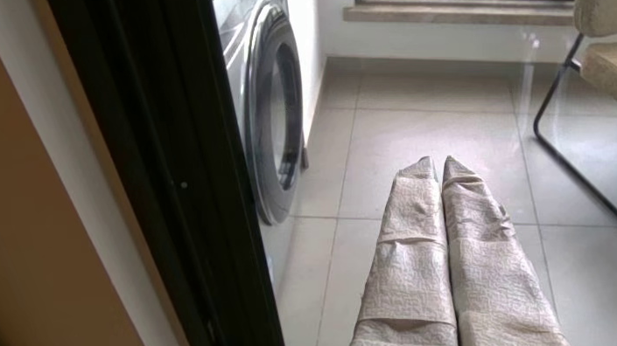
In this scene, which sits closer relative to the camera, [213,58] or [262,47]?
[213,58]

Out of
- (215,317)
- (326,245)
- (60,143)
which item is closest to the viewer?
(60,143)

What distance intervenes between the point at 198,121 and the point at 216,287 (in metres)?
0.277

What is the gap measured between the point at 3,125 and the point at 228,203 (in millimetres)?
266

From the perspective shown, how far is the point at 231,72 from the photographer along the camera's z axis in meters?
0.931

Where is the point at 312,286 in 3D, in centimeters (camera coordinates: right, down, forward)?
(1.5, 27.4, 136.1)

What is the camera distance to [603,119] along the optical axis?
1.707 metres

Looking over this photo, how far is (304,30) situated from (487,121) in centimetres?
62.2

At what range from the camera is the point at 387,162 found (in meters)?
1.656

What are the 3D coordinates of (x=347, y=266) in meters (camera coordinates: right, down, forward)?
(0.101, 0.235, 1.395)

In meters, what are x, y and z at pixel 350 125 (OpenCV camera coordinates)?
(0.137, -0.141, 1.788)

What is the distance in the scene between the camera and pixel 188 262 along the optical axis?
0.762 metres

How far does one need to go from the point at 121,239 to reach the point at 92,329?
0.127m

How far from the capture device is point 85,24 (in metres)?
0.542

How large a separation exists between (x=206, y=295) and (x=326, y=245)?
2.151ft

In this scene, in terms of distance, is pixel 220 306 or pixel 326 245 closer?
pixel 220 306

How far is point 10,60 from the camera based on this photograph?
49.3 centimetres

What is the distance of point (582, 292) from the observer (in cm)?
127.2

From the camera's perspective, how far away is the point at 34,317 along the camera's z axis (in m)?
0.693

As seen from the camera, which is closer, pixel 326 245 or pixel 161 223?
pixel 161 223

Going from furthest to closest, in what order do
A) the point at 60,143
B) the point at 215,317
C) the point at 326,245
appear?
1. the point at 326,245
2. the point at 215,317
3. the point at 60,143

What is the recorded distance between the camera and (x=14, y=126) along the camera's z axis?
1.716 ft

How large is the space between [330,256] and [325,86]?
719 millimetres
